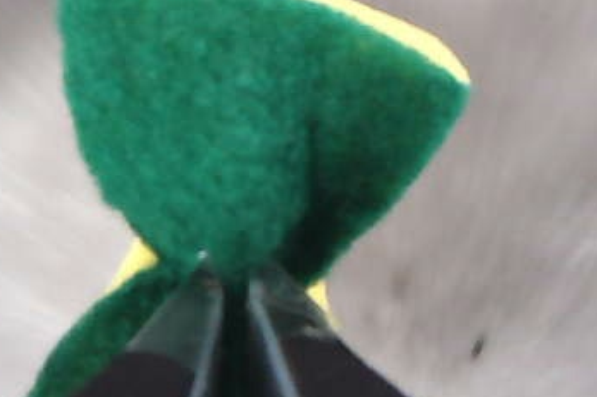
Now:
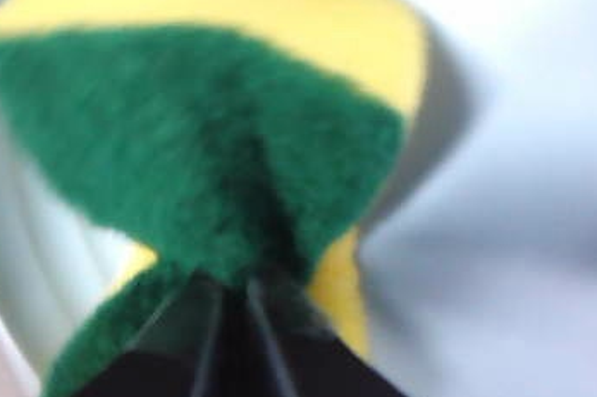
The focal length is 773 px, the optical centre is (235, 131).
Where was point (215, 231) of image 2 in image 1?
moved
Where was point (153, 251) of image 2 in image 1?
moved
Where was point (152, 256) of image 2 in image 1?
moved
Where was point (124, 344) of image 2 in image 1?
on the gripper
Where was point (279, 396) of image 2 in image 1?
on the gripper
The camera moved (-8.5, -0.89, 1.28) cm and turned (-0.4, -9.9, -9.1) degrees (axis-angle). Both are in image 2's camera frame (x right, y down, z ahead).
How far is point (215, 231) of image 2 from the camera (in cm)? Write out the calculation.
Same point in image 1: it moved, so can't triangulate
Depth by eye ≈ 14.6 cm
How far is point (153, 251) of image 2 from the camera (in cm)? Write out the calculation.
Same point in image 1: it moved, so can't triangulate
Depth by eye ≈ 15.8 cm
